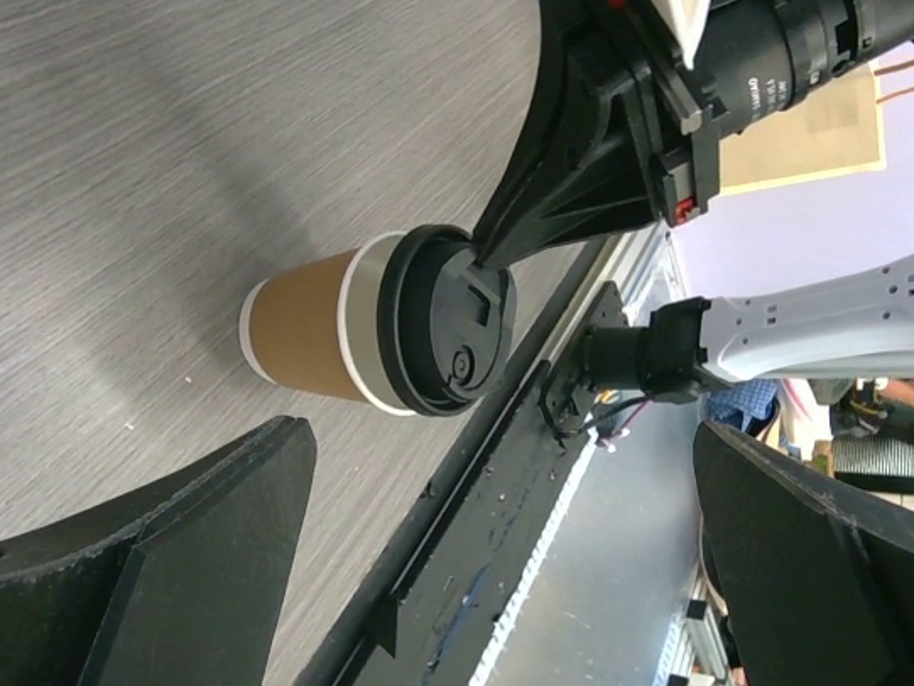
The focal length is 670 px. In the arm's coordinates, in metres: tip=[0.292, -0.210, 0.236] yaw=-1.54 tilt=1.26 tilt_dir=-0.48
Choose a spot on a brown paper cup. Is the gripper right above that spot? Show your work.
Brown paper cup: pixel (306, 330)
Spot straight below the gripper: (56, 423)
Gap right in the picture ≈ 0.075 m
Gap up in the picture ≈ 0.042 m
Picture right, in the arm's axes = (cos(yaw), sin(yaw)) = (cos(-1.54), sin(-1.54)) = (0.031, -1.000)
Picture up, in the arm's axes = (-sin(yaw), cos(yaw)) = (1.000, 0.031)
Move = gap right × picture right + gap up × picture up = 0.075 × (0.031, -1.000) + 0.042 × (1.000, 0.031) = (0.044, -0.074) m
Target = tip + move = (0.292, -0.210) + (0.044, -0.074) = (0.336, -0.284) m
Distance to move = √(0.044² + (-0.074)²) = 0.086 m
Lined up (within 0.02 m)? 0.086 ≥ 0.02, so no
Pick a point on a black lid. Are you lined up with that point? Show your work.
Black lid: pixel (445, 310)
Spot straight below the gripper: (56, 423)
Gap right in the picture ≈ 0.093 m
Gap up in the picture ≈ 0.047 m
Picture right, in the arm's axes = (cos(yaw), sin(yaw)) = (cos(-1.54), sin(-1.54)) = (0.031, -1.000)
Picture up, in the arm's axes = (-sin(yaw), cos(yaw)) = (1.000, 0.031)
Move = gap right × picture right + gap up × picture up = 0.093 × (0.031, -1.000) + 0.047 × (1.000, 0.031) = (0.050, -0.092) m
Target = tip + move = (0.292, -0.210) + (0.050, -0.092) = (0.342, -0.302) m
Distance to move = √(0.050² + (-0.092)²) = 0.105 m
Lined up (within 0.02 m)? 0.105 ≥ 0.02, so no
